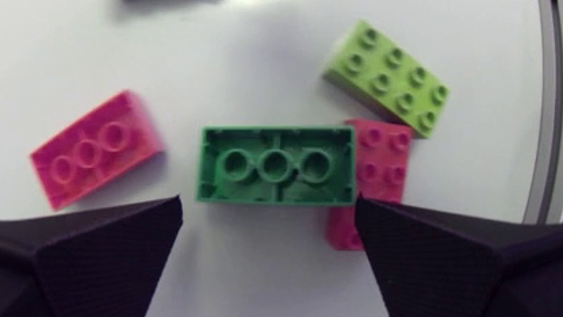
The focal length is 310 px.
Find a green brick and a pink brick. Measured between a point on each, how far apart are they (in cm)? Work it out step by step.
Green brick: pixel (276, 165), depth ≈ 12.0 cm
Pink brick: pixel (98, 148), depth ≈ 12.4 cm
Offset across the image ≈ 8.0 cm
Depth offset = 12.4 - 12.0 = 0.4 cm
Distance = √(offset across the image² + depth offset²) = √(8.0² + 0.4²) = 8.0 cm
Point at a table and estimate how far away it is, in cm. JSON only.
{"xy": [11, 27], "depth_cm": 14.1}
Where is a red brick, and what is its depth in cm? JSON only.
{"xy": [385, 161], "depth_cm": 13.6}
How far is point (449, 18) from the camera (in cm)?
16.5
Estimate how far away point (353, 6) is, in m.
0.159
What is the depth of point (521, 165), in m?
0.166
